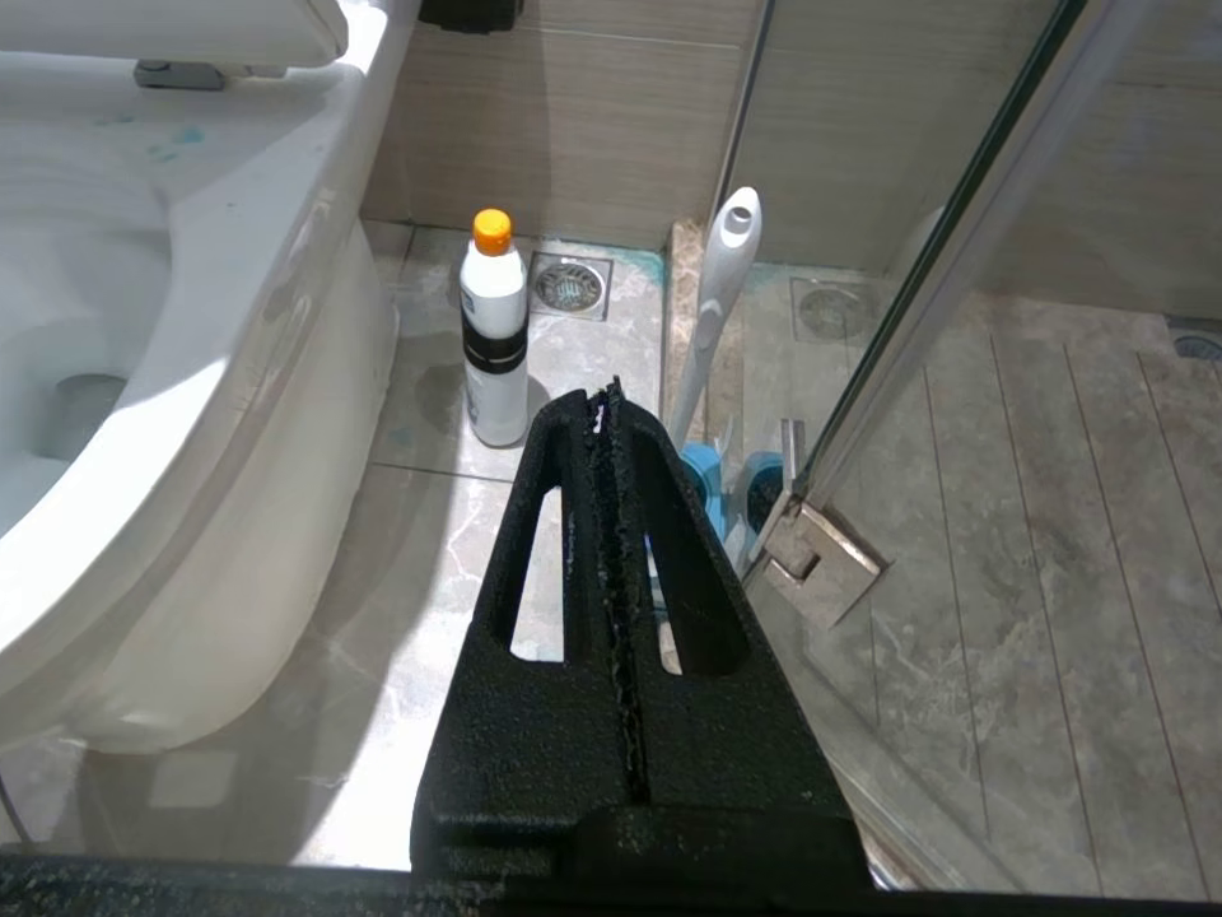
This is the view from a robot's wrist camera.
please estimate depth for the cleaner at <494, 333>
Depth: 747mm.

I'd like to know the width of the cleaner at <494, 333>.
Somewhere near 59mm.

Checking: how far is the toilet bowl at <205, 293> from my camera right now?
Roughly 465mm.

